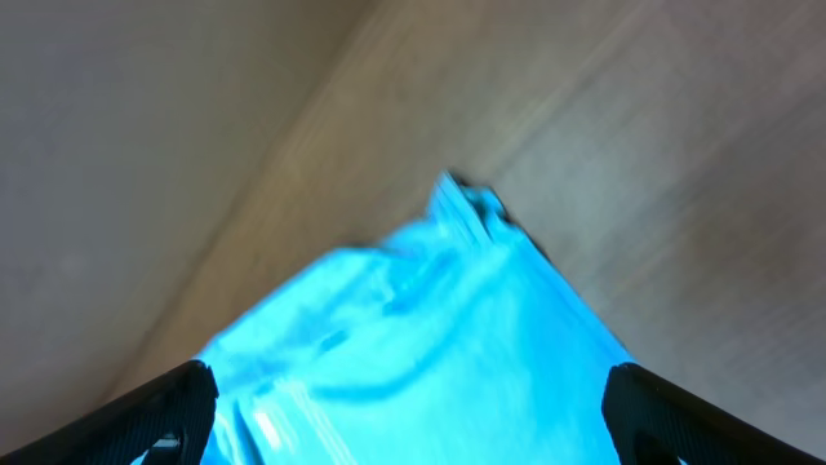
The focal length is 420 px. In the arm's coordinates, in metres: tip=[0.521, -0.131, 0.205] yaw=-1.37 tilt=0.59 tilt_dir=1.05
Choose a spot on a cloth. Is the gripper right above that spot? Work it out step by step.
Cloth: at (426, 355)
Spot straight below the gripper: (550, 270)
Offset right in the image: about -0.093 m
Offset up in the image: about -0.074 m
Image right, in the arm's axes = (cos(yaw), sin(yaw)) = (cos(-1.37), sin(-1.37)) = (0.199, -0.980)
Image up, in the arm's axes = (-sin(yaw), cos(yaw)) = (0.980, 0.199)
Move = offset right * image right + offset up * image up = -0.093 * (0.199, -0.980) + (-0.074) * (0.980, 0.199) = (-0.091, 0.076) m
Target = tip + move = (0.521, -0.131) + (-0.091, 0.076) = (0.430, -0.055) m
Distance to move = sqrt((-0.091)^2 + 0.076^2) = 0.119 m
Lined up (within 0.02 m)? 0.119 >= 0.02, so no
